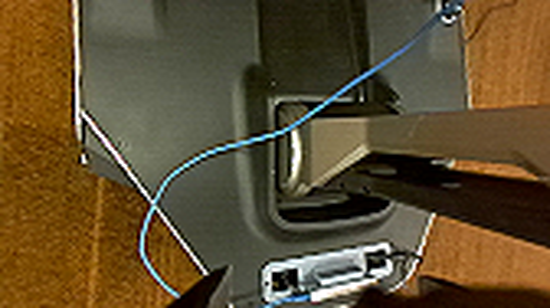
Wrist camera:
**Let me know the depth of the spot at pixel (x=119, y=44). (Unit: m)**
0.351

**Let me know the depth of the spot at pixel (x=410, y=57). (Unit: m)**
0.515

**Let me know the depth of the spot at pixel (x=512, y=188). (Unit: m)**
0.178

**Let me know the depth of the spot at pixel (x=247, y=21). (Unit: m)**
0.404

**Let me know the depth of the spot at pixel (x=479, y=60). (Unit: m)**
0.981

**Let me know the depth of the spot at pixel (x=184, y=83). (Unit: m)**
0.373

